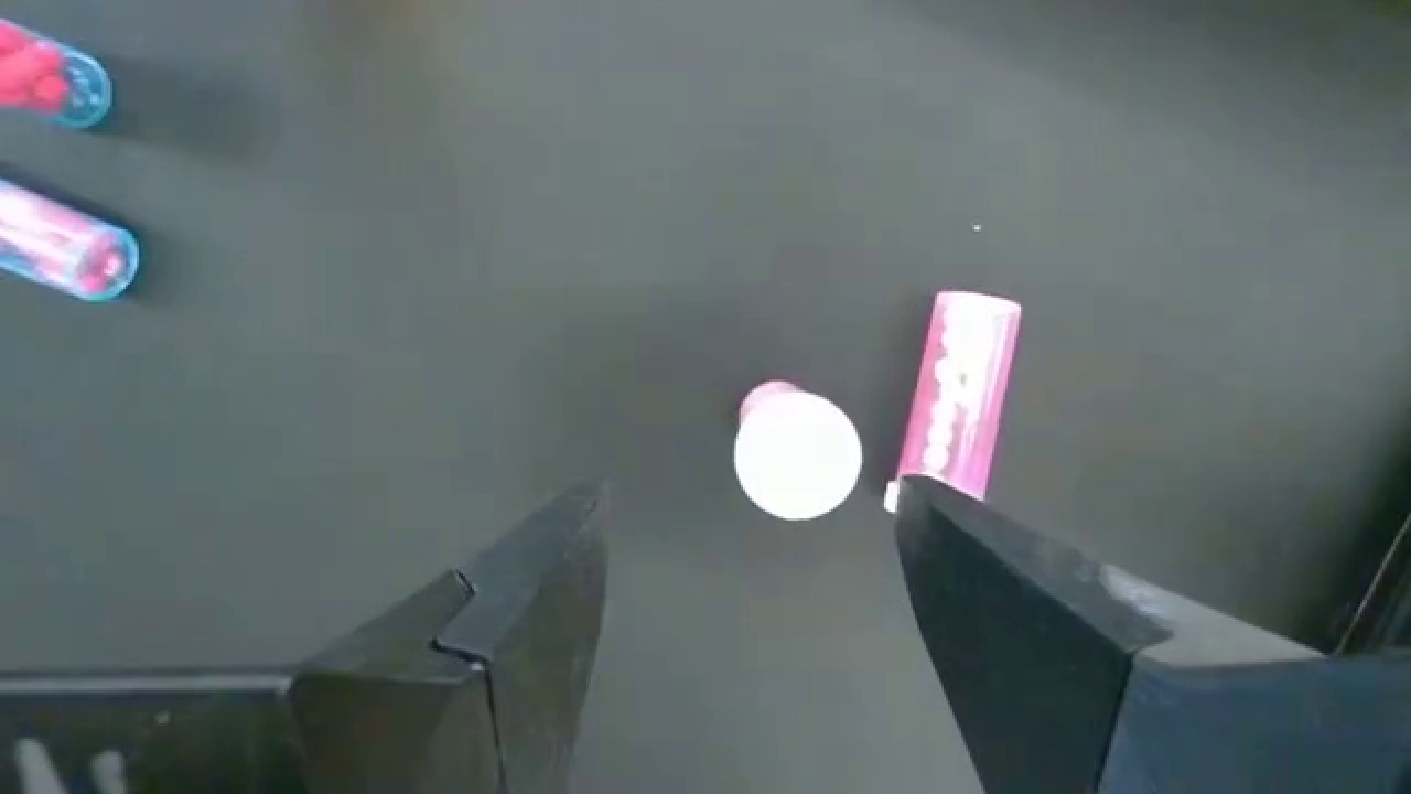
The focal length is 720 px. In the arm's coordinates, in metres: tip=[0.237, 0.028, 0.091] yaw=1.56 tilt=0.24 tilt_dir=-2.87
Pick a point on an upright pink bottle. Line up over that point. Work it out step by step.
Upright pink bottle: at (796, 451)
Going straight down, the gripper lands at: (766, 462)
Offset right in the image ≈ 0.006 m
Offset up in the image ≈ 0.002 m
Image right, in the arm's axes = (cos(yaw), sin(yaw)) = (cos(1.56), sin(1.56)) = (0.011, 1.000)
Image up, in the arm's axes = (-sin(yaw), cos(yaw)) = (-1.000, 0.011)
Move = offset right · image right + offset up · image up = 0.006 · (0.011, 1.000) + 0.002 · (-1.000, 0.011) = (-0.002, 0.006) m
Goal = tip + move = (0.237, 0.028) + (-0.002, 0.006) = (0.235, 0.034) m
Distance to move = √((-0.002)² + 0.006²) = 0.006 m
Already lined up (within 0.02 m)? 0.006 < 0.02, so yes
